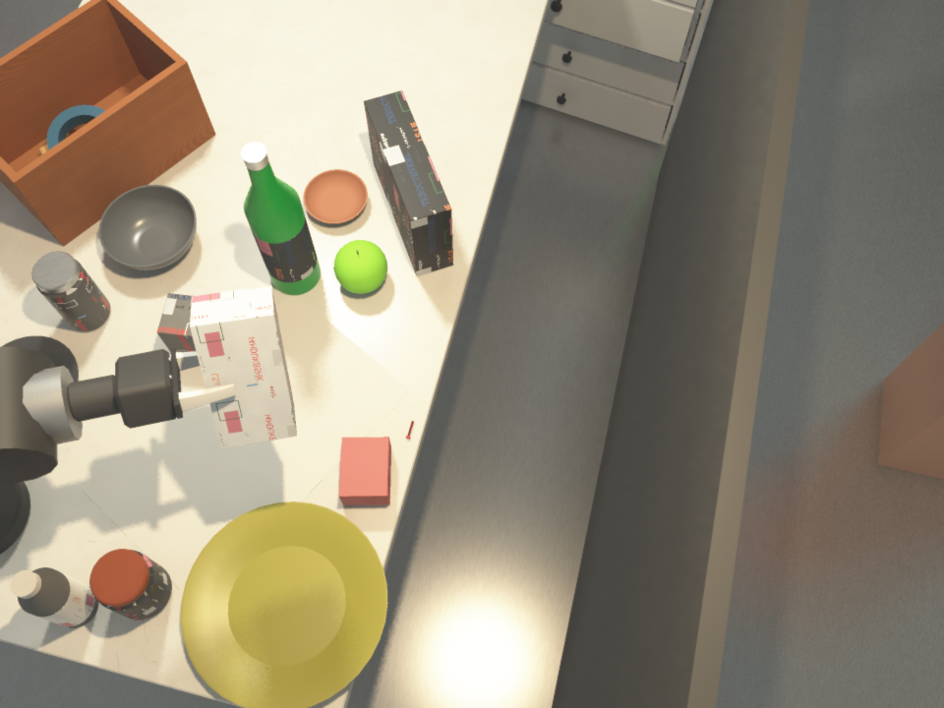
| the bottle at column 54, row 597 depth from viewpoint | 1.09 metres |
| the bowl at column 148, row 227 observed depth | 1.43 metres |
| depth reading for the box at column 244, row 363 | 0.98 metres |
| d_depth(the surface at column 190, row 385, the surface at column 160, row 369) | 0.34 metres |
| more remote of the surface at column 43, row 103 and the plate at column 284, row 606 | The surface at column 43, row 103 |
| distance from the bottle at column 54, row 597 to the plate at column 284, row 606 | 0.27 metres |
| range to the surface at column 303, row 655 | 1.17 metres |
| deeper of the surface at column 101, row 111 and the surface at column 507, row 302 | The surface at column 507, row 302 |
